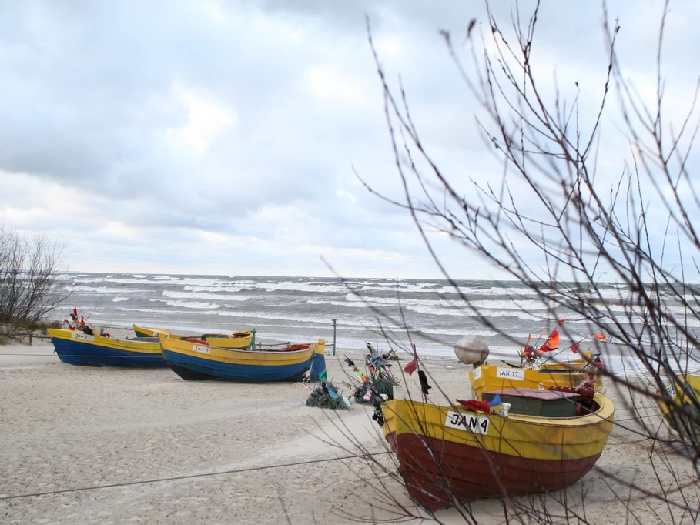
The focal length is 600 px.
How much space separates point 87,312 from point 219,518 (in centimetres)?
3904

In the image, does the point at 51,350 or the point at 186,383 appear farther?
the point at 51,350

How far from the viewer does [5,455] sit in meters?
7.59

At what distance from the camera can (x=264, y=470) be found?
24.0 feet

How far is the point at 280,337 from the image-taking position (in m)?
28.3

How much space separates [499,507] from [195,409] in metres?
6.58

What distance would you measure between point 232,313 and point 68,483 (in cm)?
3530

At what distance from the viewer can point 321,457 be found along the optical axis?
7.92m

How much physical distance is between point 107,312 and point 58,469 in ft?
121

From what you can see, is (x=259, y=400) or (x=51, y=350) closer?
(x=259, y=400)

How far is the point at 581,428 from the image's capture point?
235 inches

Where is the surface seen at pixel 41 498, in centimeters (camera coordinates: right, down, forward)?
(-323, 247, 619)

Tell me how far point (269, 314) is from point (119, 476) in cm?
3364

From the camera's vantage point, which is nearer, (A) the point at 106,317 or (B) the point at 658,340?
(B) the point at 658,340

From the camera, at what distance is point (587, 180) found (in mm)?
1674

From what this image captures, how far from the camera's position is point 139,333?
1982cm

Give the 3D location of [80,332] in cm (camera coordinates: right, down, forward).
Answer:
(-711, 186, 1564)

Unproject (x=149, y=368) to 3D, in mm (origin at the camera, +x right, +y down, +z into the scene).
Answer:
(-5603, 2965, 16636)

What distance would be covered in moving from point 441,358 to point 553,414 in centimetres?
1508

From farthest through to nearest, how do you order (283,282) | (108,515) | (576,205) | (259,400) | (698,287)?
(283,282)
(259,400)
(108,515)
(698,287)
(576,205)

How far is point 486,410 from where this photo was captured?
5.26 metres

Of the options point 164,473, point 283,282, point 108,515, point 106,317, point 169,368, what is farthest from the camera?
point 283,282

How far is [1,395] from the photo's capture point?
37.2ft
